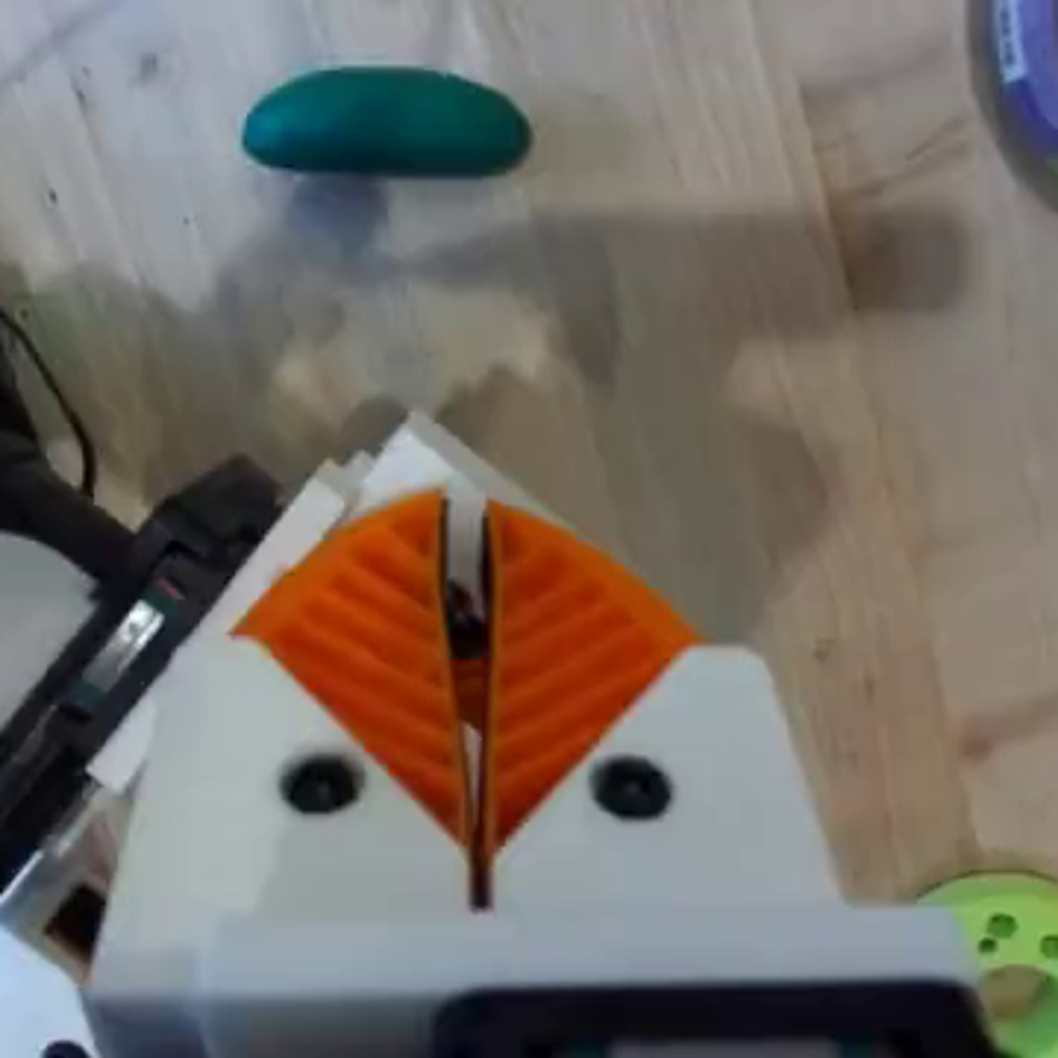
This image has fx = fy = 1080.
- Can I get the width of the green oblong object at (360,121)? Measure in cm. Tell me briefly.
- Edge to edge, the green oblong object at (360,121) spans 3.1 cm.
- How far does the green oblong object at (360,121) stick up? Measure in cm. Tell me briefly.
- The green oblong object at (360,121) rises 2.9 cm from the tabletop.
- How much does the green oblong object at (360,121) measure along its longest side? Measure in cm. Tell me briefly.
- The estimated length of the green oblong object at (360,121) is 8.9 cm.
